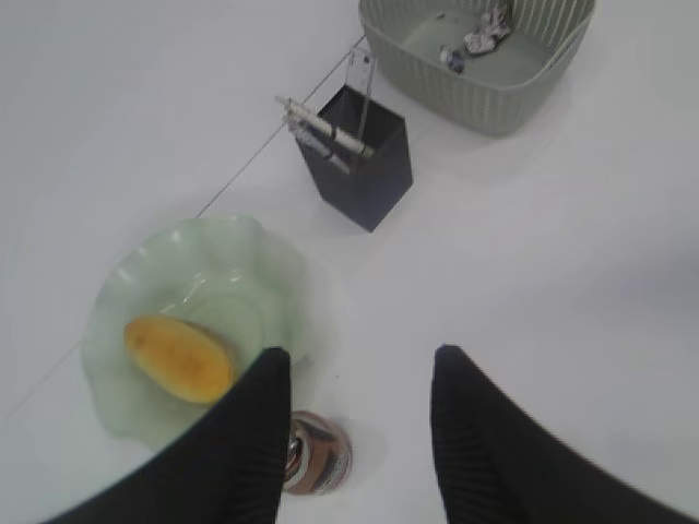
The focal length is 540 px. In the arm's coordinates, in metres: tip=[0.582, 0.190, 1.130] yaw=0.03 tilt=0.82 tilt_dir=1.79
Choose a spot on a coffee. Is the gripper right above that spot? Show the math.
Coffee: pixel (318, 464)
Spot straight below the gripper: (441, 465)
Error right in the image ≈ -0.080 m
Error up in the image ≈ -0.004 m
Image right, in the arm's axes = (cos(yaw), sin(yaw)) = (cos(0.03), sin(0.03)) = (1.000, 0.030)
Image up, in the arm's axes = (-sin(yaw), cos(yaw)) = (-0.030, 1.000)
Move = error right × image right + error up × image up = -0.080 × (1.000, 0.030) + (-0.004) × (-0.030, 1.000) = (-0.080, -0.006) m
New position = tip + move = (0.582, 0.190) + (-0.080, -0.006) = (0.502, 0.184) m
Length of the move = √((-0.080)² + (-0.006)²) = 0.080 m
Lined up (within 0.02 m)? 0.080 ≥ 0.02, so no
